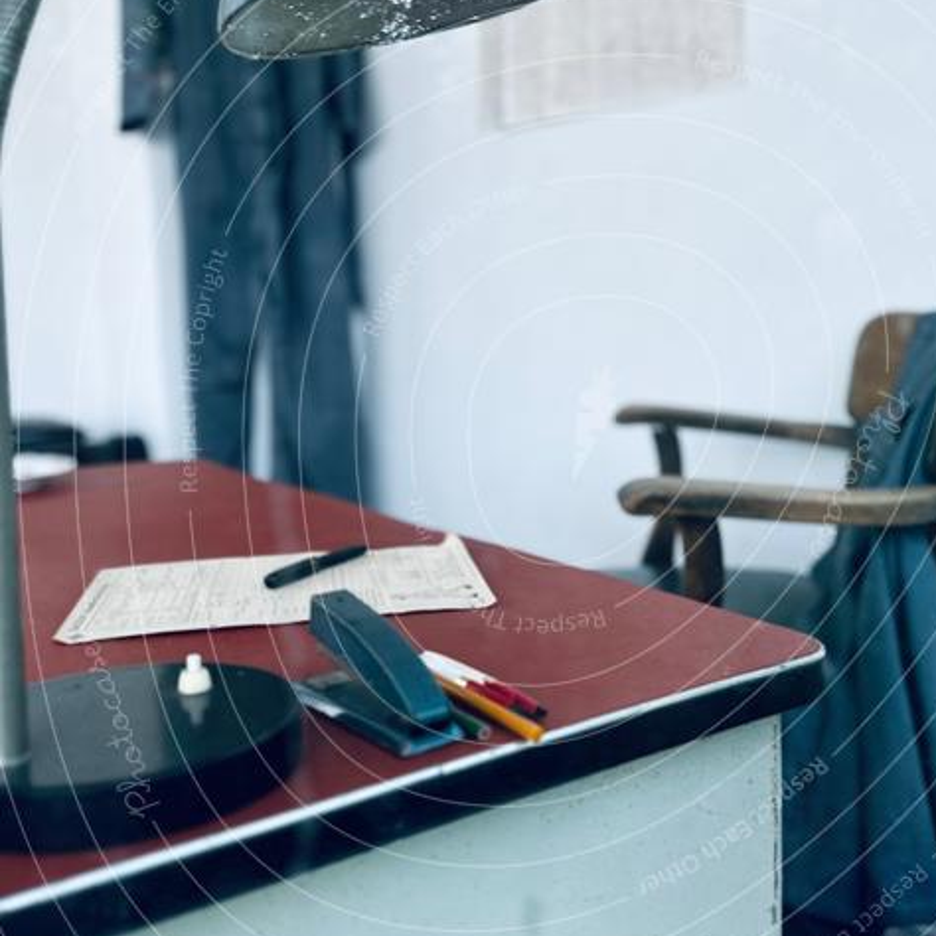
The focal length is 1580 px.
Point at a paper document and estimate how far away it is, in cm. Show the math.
Pixel: (255, 603)
Edge pixels: (66, 619), (480, 575)
Span in the image = sqrt((480 - 66)**2 + (619 - 575)**2) = 416 px
Physical span ~ 31.1 cm
Distance = focal length * physical span / span in the image = 1580 * 31.1 / 416 = 118.1 cm
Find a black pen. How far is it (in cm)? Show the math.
Pixel: (311, 567)
Edge pixels: (263, 583), (368, 547)
Span in the image = sqrt((368 - 263)**2 + (583 - 547)**2) = 111 px
Physical span ~ 8.3 cm
Distance = focal length * physical span / span in the image = 1580 * 8.3 / 111 = 118.1 cm
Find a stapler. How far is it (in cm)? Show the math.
Pixel: (376, 680)
Edge pixels: (309, 603), (435, 749)
Span in the image = sqrt((435 - 309)**2 + (749 - 603)**2) = 193 px
Physical span ~ 11.0 cm
Distance = focal length * physical span / span in the image = 1580 * 11.0 / 193 = 90.1 cm
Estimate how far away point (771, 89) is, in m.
2.176
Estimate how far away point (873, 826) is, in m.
1.571
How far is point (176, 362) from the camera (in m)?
3.029
